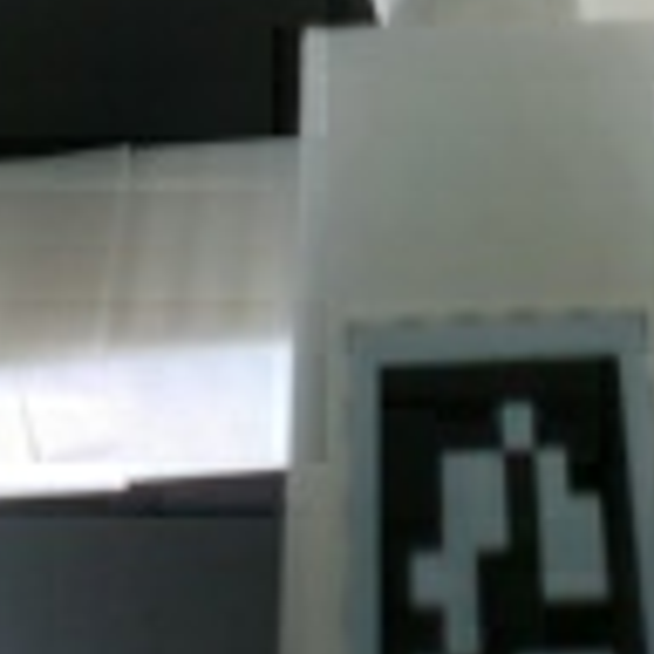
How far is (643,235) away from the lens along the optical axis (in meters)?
0.08

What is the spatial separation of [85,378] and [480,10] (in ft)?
0.39

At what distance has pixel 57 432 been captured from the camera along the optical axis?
7.91 inches

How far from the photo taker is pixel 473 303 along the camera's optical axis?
0.08 meters

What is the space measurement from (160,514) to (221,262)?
2.79 inches

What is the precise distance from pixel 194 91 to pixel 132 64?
0.01 m

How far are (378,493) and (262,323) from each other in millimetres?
116

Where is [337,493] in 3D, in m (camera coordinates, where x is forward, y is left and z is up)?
(0.079, -0.001, -0.007)

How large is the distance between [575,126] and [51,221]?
0.466 ft

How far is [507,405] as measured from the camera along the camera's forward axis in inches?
3.11

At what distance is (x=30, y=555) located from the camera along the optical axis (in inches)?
10.59

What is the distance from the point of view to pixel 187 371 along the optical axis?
0.637ft

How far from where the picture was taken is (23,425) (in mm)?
201

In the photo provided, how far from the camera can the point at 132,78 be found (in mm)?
207

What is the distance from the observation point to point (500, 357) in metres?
0.08

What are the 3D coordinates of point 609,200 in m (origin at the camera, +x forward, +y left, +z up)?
(0.083, -0.022, 0.006)

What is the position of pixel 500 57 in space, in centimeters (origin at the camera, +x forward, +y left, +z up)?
(8.9, -1.4, 1.3)
